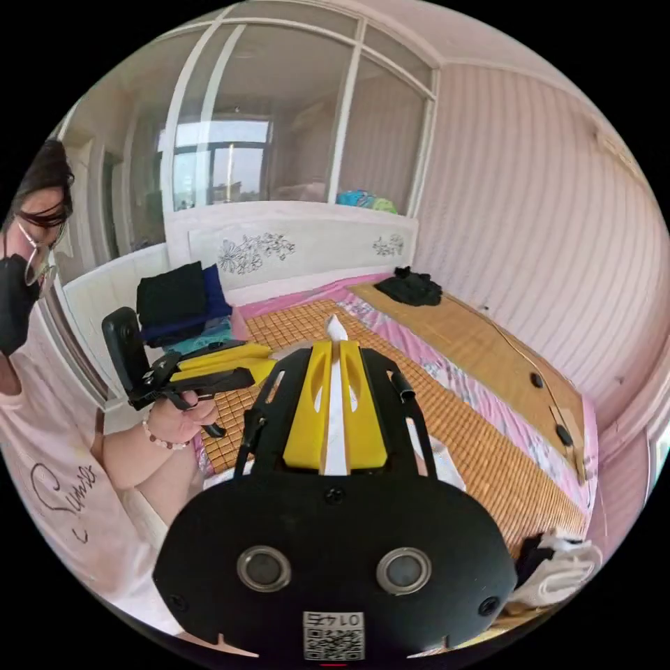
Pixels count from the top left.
Prompt: Give me the difference in range between the spot at pixel x=236, y=430 and the spot at pixel x=282, y=438, the first being farther.
[A] 28.7 centimeters
[B] 45.2 centimeters
Response: B

Prompt: Camera-to-spot at pixel x=307, y=434 range?
[A] 11.4 centimeters
[B] 3.8 centimeters
[C] 6.6 centimeters
Response: C

Prompt: Is it the case that the spot at pixel x=331, y=306 lies farther from the camera than the spot at pixel x=207, y=466?
[A] Yes
[B] No
Response: A

Prompt: Let me know the depth of the spot at pixel x=436, y=332.
[A] 110.2 centimeters
[B] 44.6 centimeters
[C] 173.2 centimeters
[D] 70.1 centimeters
Response: A

Prompt: Range to the spot at pixel x=423, y=323?
[A] 115.7 centimeters
[B] 227.2 centimeters
Response: A

